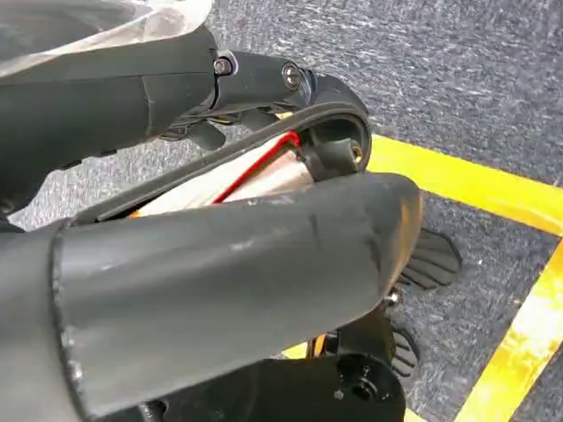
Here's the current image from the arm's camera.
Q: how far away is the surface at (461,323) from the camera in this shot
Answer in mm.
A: about 662 millimetres
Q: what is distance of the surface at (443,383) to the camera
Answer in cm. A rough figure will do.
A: about 70 centimetres
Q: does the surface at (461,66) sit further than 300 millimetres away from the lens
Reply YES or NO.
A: YES
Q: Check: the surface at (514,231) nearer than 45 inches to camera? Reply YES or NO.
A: YES
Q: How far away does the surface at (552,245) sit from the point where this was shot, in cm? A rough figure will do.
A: about 58 centimetres
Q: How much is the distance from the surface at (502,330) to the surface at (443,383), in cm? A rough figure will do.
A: about 15 centimetres
